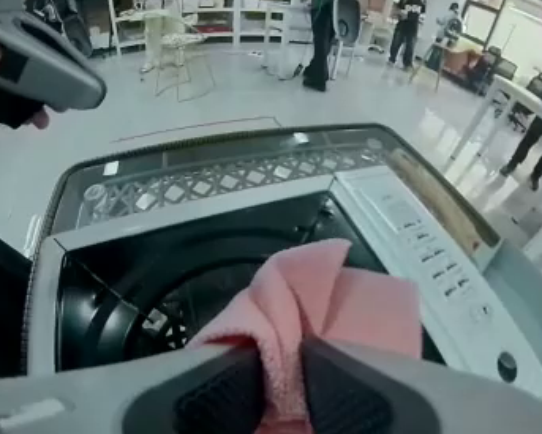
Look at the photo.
| farther from lens, the cloth at (310, 322) or the stove at (452, 259) | The stove. |
| the stove at (452, 259) ↔ the cloth at (310, 322) distance | 13.5cm. |
| depth to the surface at (402, 171) | 28.5cm. |
| camera depth of the surface at (141, 136) | 156.9cm. |
